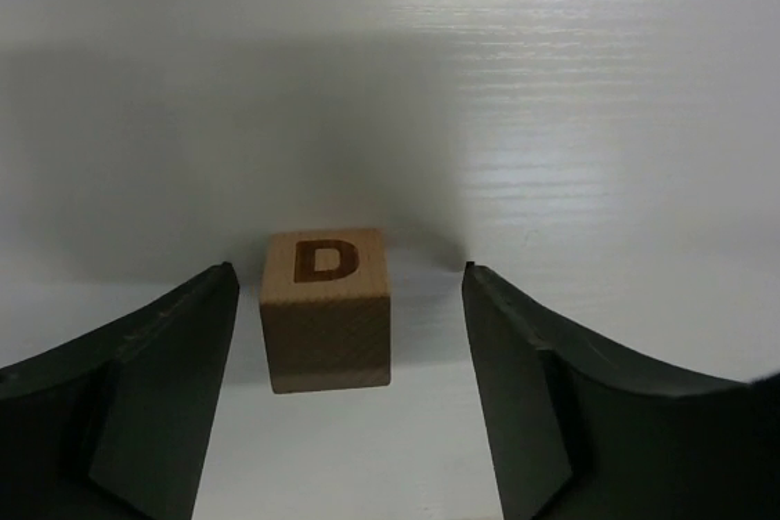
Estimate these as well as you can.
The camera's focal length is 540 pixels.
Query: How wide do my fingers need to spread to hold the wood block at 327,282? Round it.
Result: 3 cm.
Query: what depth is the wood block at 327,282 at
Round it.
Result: 12 cm.
